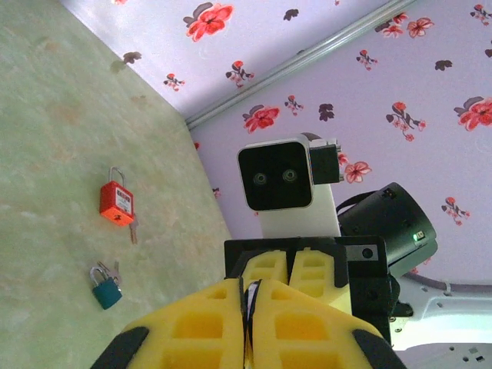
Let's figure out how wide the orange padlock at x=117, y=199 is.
The span of the orange padlock at x=117, y=199 from edge to edge is 4.0 cm.
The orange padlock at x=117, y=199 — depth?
Measured from the camera, the orange padlock at x=117, y=199 is 37.1 cm away.
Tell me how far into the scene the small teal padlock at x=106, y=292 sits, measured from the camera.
The camera sees the small teal padlock at x=106, y=292 at a depth of 29.8 cm.
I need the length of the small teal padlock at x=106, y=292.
The real-world length of the small teal padlock at x=106, y=292 comes to approximately 4.2 cm.
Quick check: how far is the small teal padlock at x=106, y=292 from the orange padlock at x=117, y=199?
The Euclidean distance from the small teal padlock at x=106, y=292 to the orange padlock at x=117, y=199 measures 11.7 cm.
